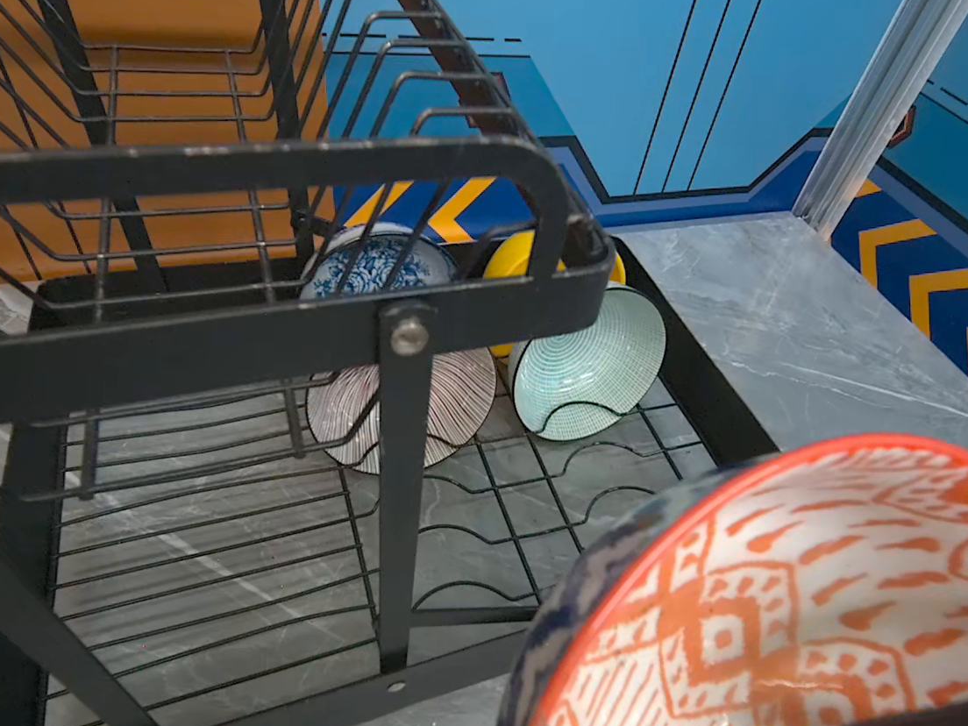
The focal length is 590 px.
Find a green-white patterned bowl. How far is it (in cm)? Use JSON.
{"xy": [581, 375], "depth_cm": 43.8}
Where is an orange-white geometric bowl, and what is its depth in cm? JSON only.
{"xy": [868, 584], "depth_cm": 12.5}
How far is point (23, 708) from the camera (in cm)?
25.5
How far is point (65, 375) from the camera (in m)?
0.107
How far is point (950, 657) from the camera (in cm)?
12.6
